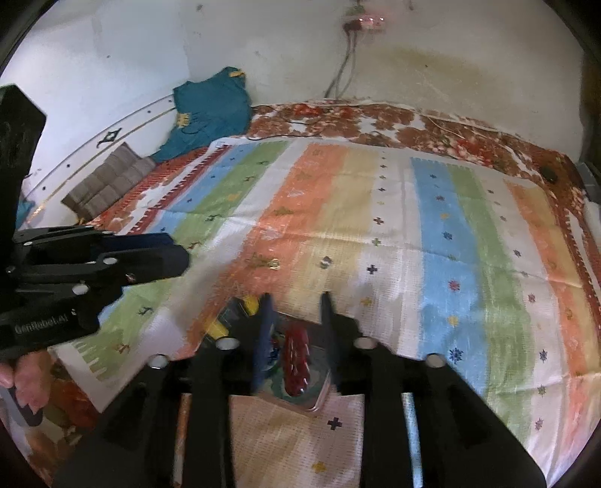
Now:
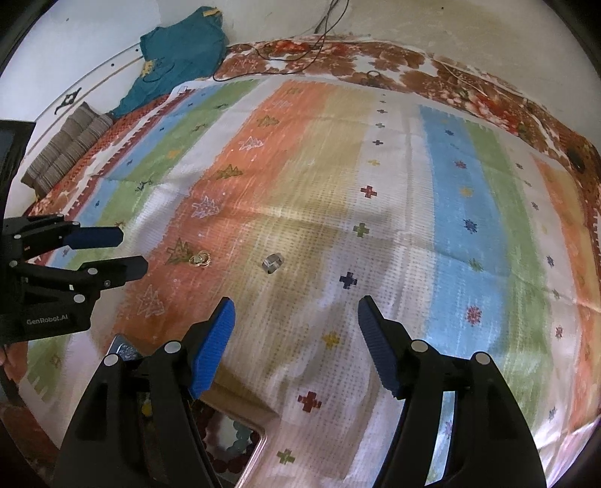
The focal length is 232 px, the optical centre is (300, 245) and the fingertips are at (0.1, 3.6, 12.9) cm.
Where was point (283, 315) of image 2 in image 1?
[335, 291]
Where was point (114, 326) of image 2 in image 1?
[202, 310]
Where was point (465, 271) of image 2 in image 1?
[444, 261]
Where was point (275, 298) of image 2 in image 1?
[329, 282]
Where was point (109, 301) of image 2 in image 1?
[197, 294]
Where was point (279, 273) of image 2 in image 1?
[330, 268]
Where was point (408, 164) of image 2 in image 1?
[403, 202]
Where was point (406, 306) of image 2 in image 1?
[409, 281]
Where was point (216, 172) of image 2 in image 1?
[273, 211]
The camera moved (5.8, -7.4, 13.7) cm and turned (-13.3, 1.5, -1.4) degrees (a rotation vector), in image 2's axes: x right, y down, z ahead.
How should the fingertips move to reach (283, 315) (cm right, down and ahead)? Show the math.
In image 1: (335, 291)
Lens distortion: small
With the camera's turn undone = (335, 291) rotated by (13.3, -1.5, 1.4) degrees = (328, 237)
Parallax in y = 237 - 315 = -78 px
Pixels from centre = 237 - 245 = -8 px
Depth = (focal length * move down - pixels from centre * move ahead) / parallax = (232 * (-7.4) - (-8) * 13.7) / (-78) = (-1716.8 - (-109.6)) / (-78) = -1607.2 / (-78) = 20.6 cm
Right of the camera ~ -1.6 cm
Down from the camera ~ 6.4 cm
From the fingertips = (right, down, depth) - fingertips = (-1.6, 6.4, 20.6) - (0.1, 3.6, 12.9) = (-1.7, 2.8, 7.7) cm
Would closing now pinch that exact spot? no
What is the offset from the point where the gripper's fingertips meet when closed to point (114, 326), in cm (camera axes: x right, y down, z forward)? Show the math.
In image 1: (202, 310)
Lens distortion: too large to triangulate
Depth ~ 19.3 cm
Right of the camera ~ -21.8 cm
Down from the camera ~ 9.4 cm
From the fingertips = (right, down, depth) - fingertips = (-21.8, 9.4, 19.3) - (0.1, 3.6, 12.9) = (-21.9, 5.8, 6.4) cm
Would closing now pinch that exact spot? no
